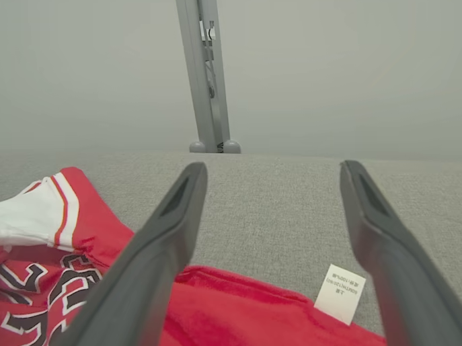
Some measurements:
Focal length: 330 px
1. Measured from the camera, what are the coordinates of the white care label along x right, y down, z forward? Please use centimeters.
(4.7, 10.1, 21.8)
